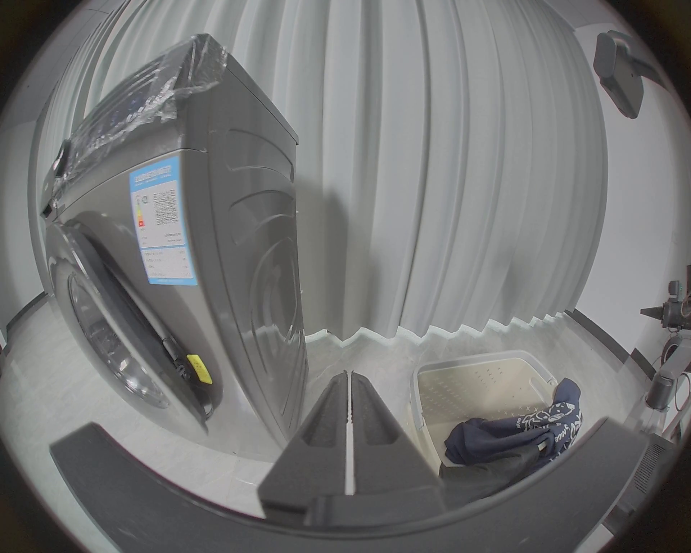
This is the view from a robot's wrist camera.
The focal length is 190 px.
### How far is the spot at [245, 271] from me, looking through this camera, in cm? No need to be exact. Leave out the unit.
22

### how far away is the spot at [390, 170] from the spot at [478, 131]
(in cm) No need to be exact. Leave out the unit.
45

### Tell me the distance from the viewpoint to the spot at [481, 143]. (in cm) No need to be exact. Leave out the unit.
58

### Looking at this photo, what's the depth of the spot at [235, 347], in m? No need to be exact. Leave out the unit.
0.19

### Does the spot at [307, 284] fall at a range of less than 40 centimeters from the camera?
no

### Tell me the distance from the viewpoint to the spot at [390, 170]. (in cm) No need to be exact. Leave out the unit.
64

